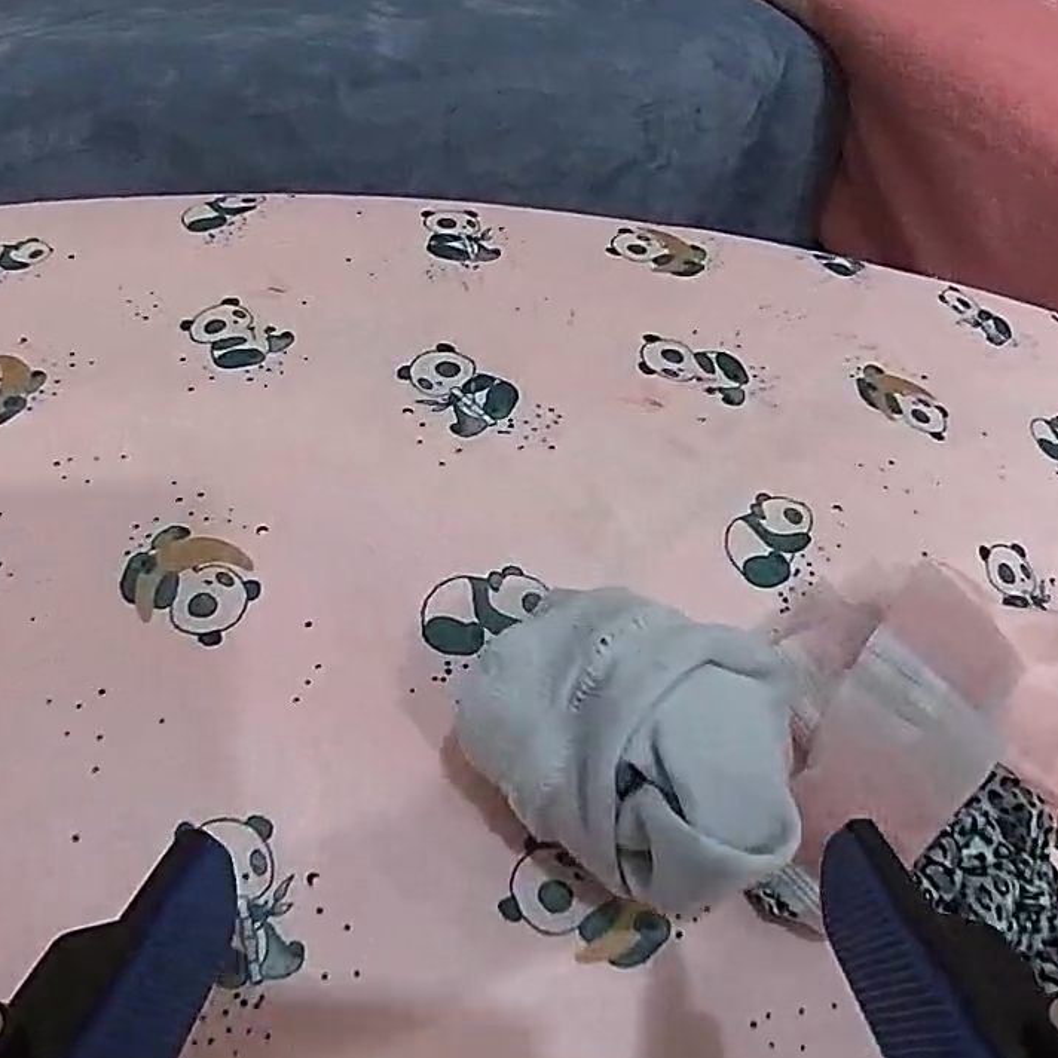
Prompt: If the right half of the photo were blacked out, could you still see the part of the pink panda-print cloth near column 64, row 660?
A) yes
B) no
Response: A) yes

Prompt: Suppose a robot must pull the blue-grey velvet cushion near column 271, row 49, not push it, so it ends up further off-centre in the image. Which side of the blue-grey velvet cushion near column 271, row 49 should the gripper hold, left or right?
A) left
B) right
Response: A) left

